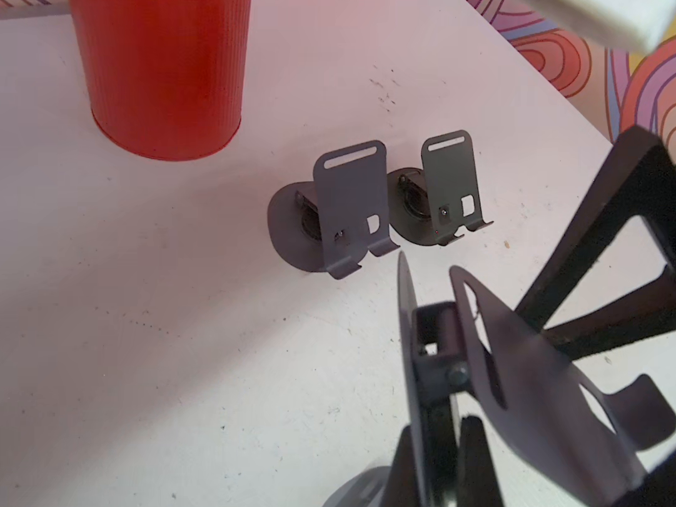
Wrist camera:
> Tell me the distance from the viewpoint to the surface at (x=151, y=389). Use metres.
About 0.273 metres.
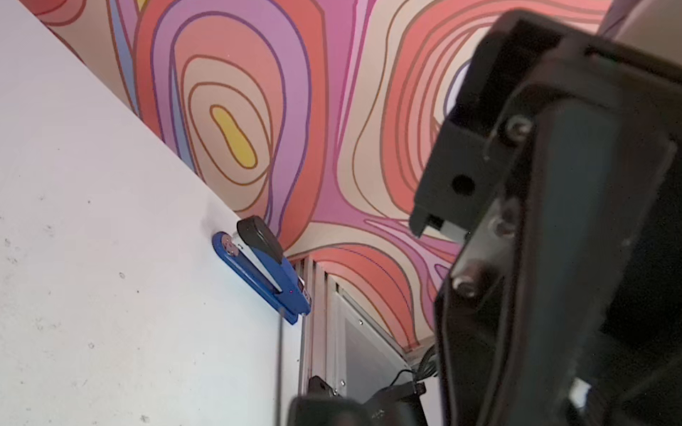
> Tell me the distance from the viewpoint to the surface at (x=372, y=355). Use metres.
About 0.762 metres.
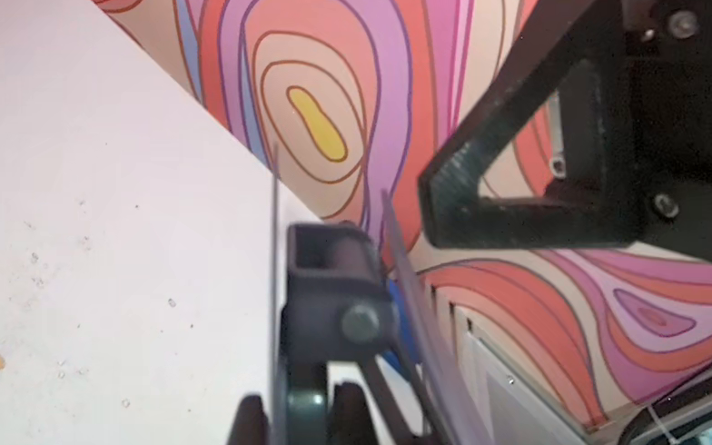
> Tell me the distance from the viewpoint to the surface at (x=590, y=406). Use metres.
About 0.818 metres.
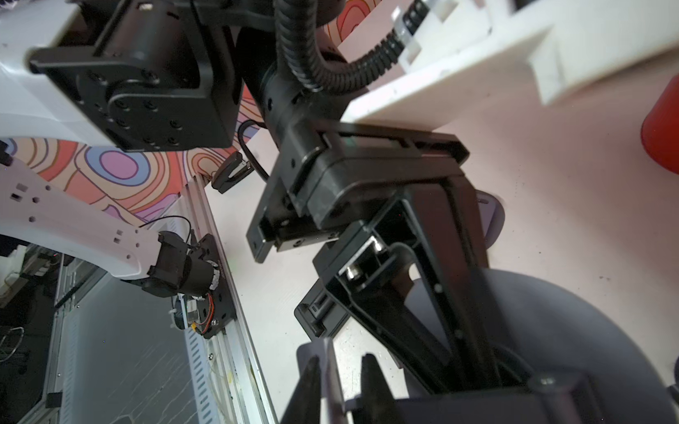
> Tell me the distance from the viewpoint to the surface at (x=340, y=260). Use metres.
About 0.122 metres.
